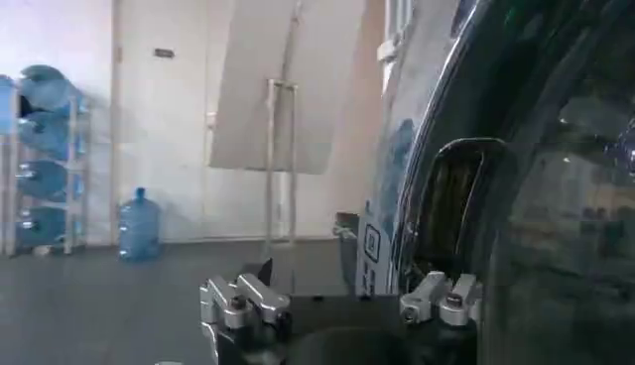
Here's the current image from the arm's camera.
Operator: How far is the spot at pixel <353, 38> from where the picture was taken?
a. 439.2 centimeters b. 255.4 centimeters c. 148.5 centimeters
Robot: c
